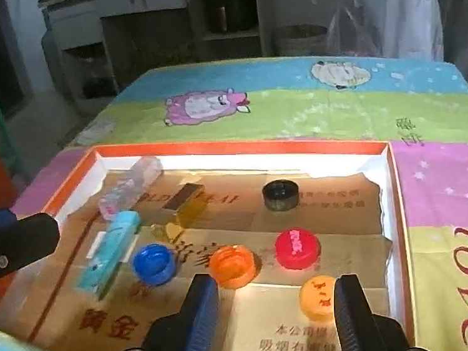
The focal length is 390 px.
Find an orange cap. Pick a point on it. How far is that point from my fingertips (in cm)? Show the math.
Where the fingertips would meet: at (282, 290), depth ≈ 12.9 cm
Orange cap: at (231, 263), depth ≈ 26.3 cm
Forward = object depth − fingertip depth = 26.3 − 12.9 = 13.4 cm
Right of the fingertips ≈ -3.4 cm
Down from the fingertips ≈ 1.8 cm
Distance = √(forward² + right² + down²) = √(13.4² + (-3.4)² + 1.8²) = 13.9 cm
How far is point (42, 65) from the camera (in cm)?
242.5
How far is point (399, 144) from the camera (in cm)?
39.0
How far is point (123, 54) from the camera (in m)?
1.880
